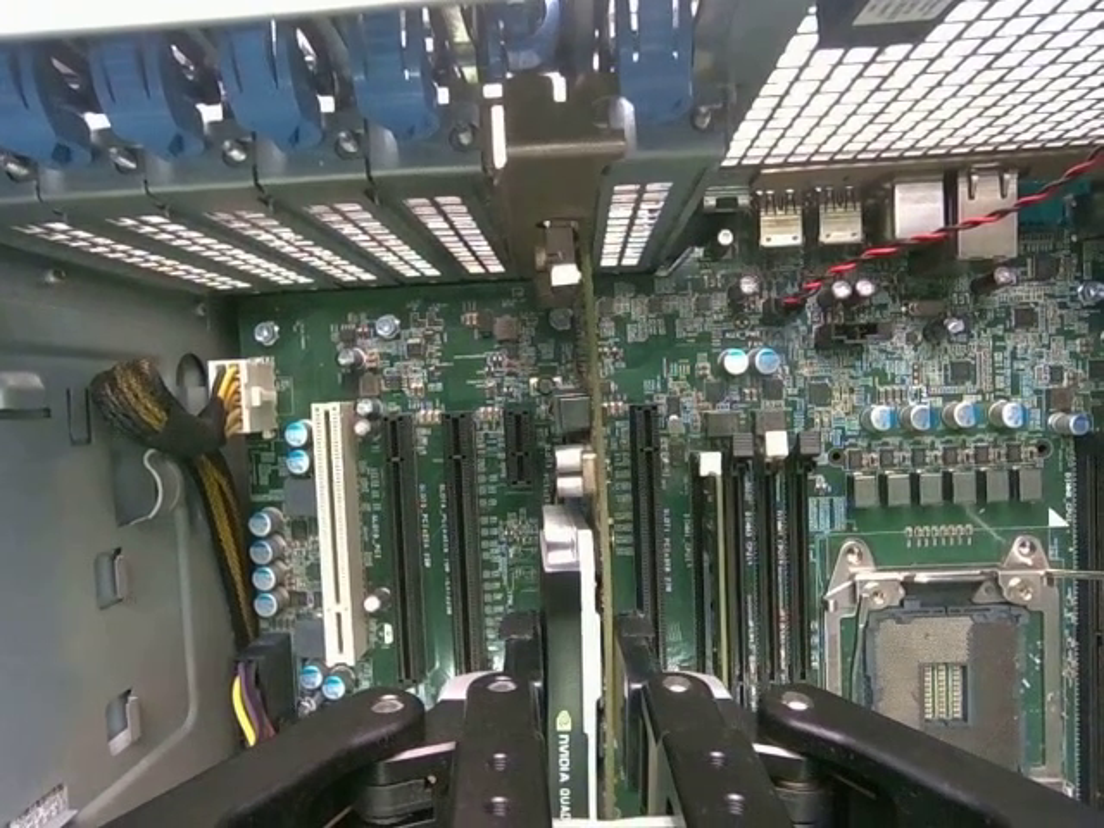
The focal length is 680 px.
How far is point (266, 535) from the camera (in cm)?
22.9
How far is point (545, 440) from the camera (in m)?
0.227
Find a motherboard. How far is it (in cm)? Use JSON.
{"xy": [846, 482], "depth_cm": 22.3}
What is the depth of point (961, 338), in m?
0.219
